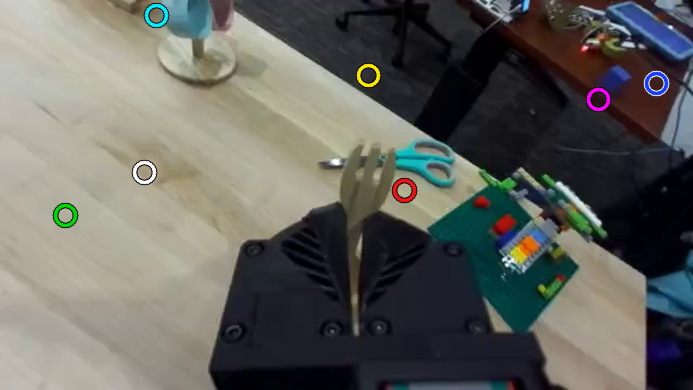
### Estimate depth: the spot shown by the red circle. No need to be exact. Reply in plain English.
The range from the camera to the spot shown by the red circle is 52 centimetres.

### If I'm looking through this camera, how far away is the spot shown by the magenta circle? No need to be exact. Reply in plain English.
As far as I can tell, the spot shown by the magenta circle is 108 centimetres from the camera.

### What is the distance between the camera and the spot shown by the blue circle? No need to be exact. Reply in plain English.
In this image, the depth of the spot shown by the blue circle is roughly 121 centimetres.

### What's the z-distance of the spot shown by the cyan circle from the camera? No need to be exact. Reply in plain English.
From where the picture was taken, the spot shown by the cyan circle is about 57 centimetres away.

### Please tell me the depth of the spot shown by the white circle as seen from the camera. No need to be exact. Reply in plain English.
The camera sees the spot shown by the white circle at a depth of 42 centimetres.

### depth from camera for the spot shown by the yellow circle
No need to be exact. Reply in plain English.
From the viewpoint of this photo, the spot shown by the yellow circle is 205 centimetres away.

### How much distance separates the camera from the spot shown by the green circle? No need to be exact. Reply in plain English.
From the viewpoint of this photo, the spot shown by the green circle is 37 centimetres away.

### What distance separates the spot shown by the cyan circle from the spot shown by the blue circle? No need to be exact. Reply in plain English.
The distance from the spot shown by the cyan circle to the spot shown by the blue circle is 138 centimetres.

